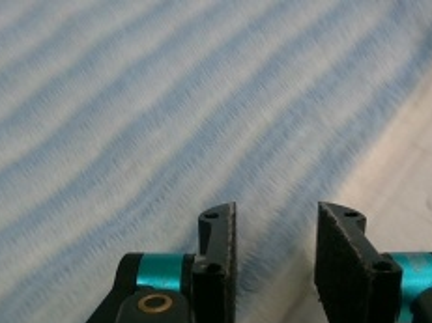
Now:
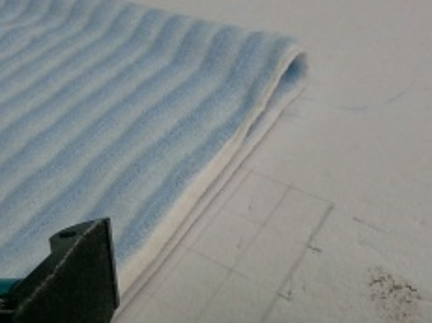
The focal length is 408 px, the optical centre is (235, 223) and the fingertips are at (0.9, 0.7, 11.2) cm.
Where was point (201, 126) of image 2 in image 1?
[362, 77]
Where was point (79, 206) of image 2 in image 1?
[205, 177]
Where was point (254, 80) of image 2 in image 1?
out of view
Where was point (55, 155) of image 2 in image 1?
[162, 95]
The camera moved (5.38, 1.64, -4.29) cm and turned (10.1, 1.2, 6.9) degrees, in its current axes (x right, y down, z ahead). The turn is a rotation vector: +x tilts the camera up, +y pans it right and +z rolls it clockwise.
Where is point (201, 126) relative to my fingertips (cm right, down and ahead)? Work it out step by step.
Same point in image 1: (362, 77)
Lens distortion: small
Without the rotation = (362, 77) rotated by (-10.1, -1.2, -6.9) degrees = (334, 142)
Shift in x = 334 - 201 = 133 px
Pixels from centre = 334 - 235 = 99 px
Depth = (focal length * move right - pixels from centre * move ahead) / shift = (408 * 5.38 - 99 * (-4.29)) / 133 = (2195.04 - (-424.71)) / 133 = 2619.75 / 133 = 19.7 cm
Right of the camera = (x - centre x) * depth / focal length = (201 - 235) * 19.7 / 408 = -1.6 cm
Down from the camera = (y - centre y) * depth / focal length = (126 - 223) * 19.7 / 408 = -4.7 cm
Offset = (right, down, depth) - fingertips = (-1.6, -4.7, 19.7) - (0.9, 0.7, 11.2) = (-2.5, -5.4, 8.5) cm
Between the fingers? no
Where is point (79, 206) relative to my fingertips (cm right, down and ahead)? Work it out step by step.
Same point in image 1: (205, 177)
Lens distortion: small
Without the rotation = (205, 177) rotated by (-10.1, -1.2, -6.9) degrees = (196, 253)
Shift in x = 196 - 79 = 117 px
Pixels from centre = 196 - 235 = -39 px
Depth = (focal length * move right - pixels from centre * move ahead) / shift = (408 * 5.38 - (-39) * (-4.29)) / 117 = (2195.04 - 167.31) / 117 = 2027.73 / 117 = 17.3 cm
Right of the camera = (x - centre x) * depth / focal length = (79 - 235) * 17.3 / 408 = -6.6 cm
Down from the camera = (y - centre y) * depth / focal length = (206 - 223) * 17.3 / 408 = -0.7 cm
Offset = (right, down, depth) - fingertips = (-6.6, -0.7, 17.3) - (0.9, 0.7, 11.2) = (-7.5, -1.4, 6.1) cm
Between the fingers? no
